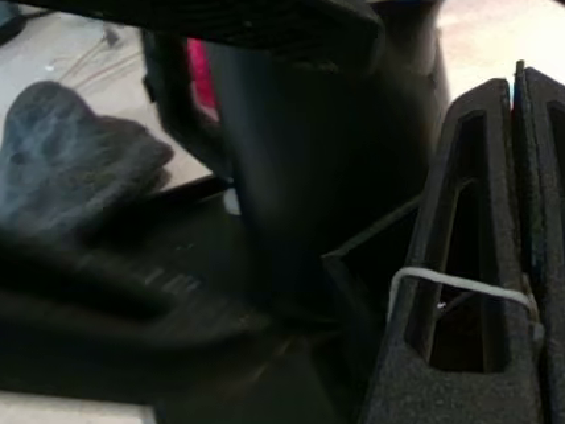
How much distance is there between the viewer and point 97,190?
0.592 m

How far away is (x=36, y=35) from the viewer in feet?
3.040

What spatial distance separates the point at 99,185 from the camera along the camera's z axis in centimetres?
59.5

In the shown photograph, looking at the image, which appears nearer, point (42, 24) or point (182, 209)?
point (182, 209)

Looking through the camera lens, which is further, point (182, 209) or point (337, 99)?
point (182, 209)

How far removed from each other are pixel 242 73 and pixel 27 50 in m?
0.543

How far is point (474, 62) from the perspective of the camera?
0.692 meters

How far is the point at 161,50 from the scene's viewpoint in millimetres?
509

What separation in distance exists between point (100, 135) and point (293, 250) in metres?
0.248

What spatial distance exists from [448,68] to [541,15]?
117 mm

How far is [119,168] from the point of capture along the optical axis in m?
0.611

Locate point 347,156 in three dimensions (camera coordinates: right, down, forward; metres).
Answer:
(0.033, -0.027, 0.415)

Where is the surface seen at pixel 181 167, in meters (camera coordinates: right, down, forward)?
(-0.071, -0.034, 0.651)

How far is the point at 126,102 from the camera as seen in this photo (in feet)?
2.491

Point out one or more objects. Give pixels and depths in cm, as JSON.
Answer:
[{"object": "black kettle", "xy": [335, 94], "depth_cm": 39.6}]

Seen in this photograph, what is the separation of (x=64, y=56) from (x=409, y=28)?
550 millimetres

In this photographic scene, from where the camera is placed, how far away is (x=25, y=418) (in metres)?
0.482
